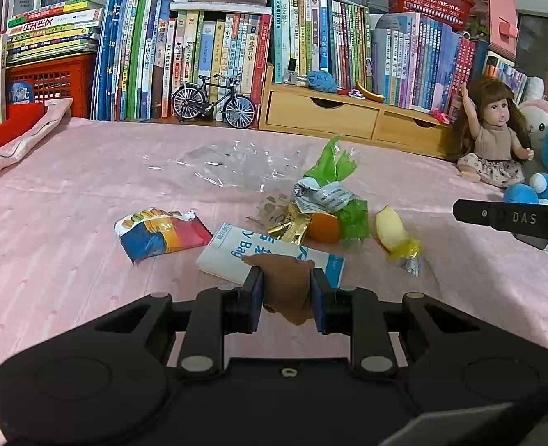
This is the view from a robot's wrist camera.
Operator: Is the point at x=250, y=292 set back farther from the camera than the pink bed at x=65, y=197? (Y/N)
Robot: N
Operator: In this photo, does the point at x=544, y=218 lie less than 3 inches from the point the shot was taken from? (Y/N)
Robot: N
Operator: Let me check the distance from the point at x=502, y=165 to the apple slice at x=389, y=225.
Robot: Roughly 18.0 inches in a straight line.
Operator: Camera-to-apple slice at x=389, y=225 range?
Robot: Maybe 12.4 inches.
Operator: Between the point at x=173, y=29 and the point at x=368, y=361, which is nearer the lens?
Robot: It's the point at x=368, y=361.
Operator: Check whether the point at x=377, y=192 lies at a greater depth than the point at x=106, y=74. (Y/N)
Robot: N
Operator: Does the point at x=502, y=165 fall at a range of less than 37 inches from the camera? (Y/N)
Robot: Y
